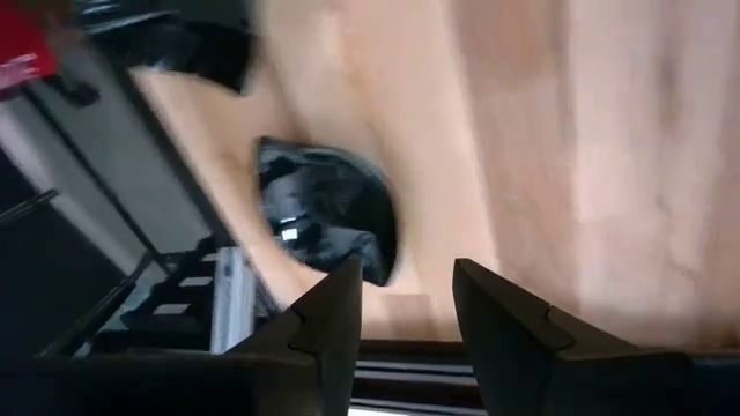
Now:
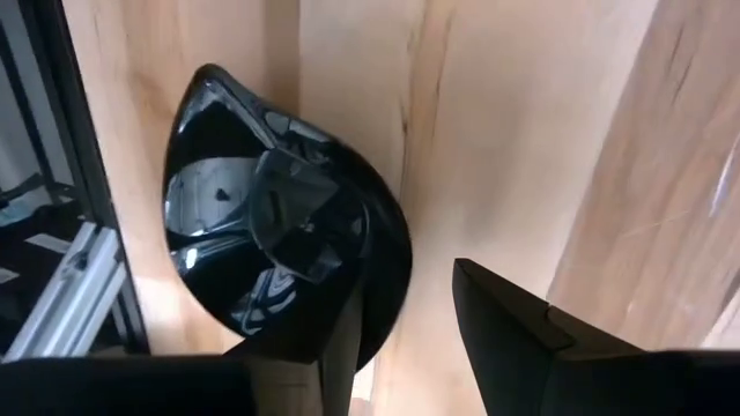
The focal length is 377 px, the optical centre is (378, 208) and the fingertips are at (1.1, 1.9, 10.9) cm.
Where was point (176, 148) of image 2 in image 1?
[261, 183]
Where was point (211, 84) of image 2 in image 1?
[266, 147]
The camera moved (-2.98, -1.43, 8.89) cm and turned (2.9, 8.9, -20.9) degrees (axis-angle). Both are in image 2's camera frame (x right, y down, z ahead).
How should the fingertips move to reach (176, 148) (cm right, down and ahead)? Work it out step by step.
Same point in image 1: (261, 183)
Lens distortion: small
Without the rotation = (261, 183) rotated by (-2.9, -8.9, 20.9) degrees = (210, 148)
Shift in x = 210 - 176 = 34 px
Pixels from centre = 210 - 378 = -168 px
Depth = (focal length * move right - pixels from centre * move ahead) / shift = (377 * (-2.98) - (-168) * 8.89) / 34 = (-1123.46 - (-1493.52)) / 34 = 370.06 / 34 = 10.9 cm
Right of the camera = (x - centre x) * depth / focal length = (176 - 378) * 10.9 / 377 = -5.8 cm
Down from the camera = (y - centre y) * depth / focal length = (148 - 208) * 10.9 / 377 = -1.7 cm
From the fingertips = (right, down, depth) - fingertips = (-5.8, -1.7, 10.9) - (1.1, 1.9, 10.9) = (-6.9, -3.6, 0.0) cm
Would closing now pinch that exact spot? no
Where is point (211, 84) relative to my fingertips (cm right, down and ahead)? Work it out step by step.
Same point in image 1: (266, 147)
Lens distortion: small
Without the rotation = (266, 147) rotated by (-2.9, -8.9, 20.9) degrees = (229, 115)
Shift in y = 115 - 84 = 31 px
Pixels from centre = 115 - 208 = -93 px
Depth = (focal length * move down - pixels from centre * move ahead) / shift = (377 * (-1.43) - (-93) * 8.89) / 31 = (-539.11 - (-826.77)) / 31 = 287.66 / 31 = 9.3 cm
Right of the camera = (x - centre x) * depth / focal length = (211 - 378) * 9.3 / 377 = -4.1 cm
Down from the camera = (y - centre y) * depth / focal length = (84 - 208) * 9.3 / 377 = -3.1 cm
From the fingertips = (right, down, depth) - fingertips = (-4.1, -3.1, 9.3) - (1.1, 1.9, 10.9) = (-5.2, -5.0, -1.6) cm
Would closing now pinch that exact spot? no
